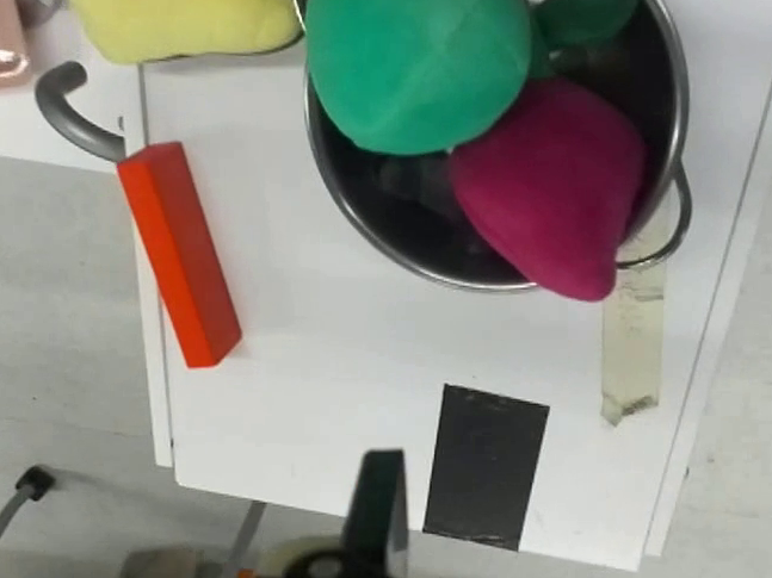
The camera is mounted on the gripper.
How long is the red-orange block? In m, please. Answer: 0.09 metres
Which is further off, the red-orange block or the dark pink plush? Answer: The red-orange block
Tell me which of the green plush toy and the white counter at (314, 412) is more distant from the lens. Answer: The white counter
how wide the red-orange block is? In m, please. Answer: 0.03 metres
